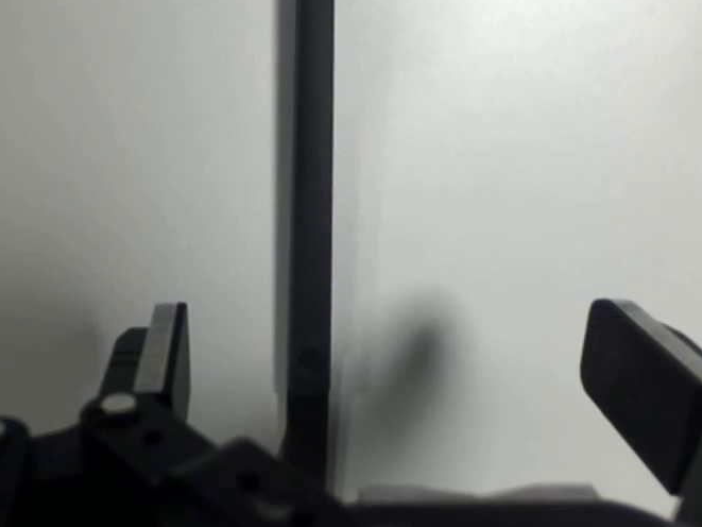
[request] So how far away from us is the point at 257,58 in this picture in inches? Return JSON.
[reply] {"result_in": 7.9}
[request] So how far away from us is the knife located at 314,167 in this picture in inches? Return JSON.
[reply] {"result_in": 7.9}
[request] So how far away from us is the point at 595,130 in this picture in inches? Return JSON.
[reply] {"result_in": 8.6}
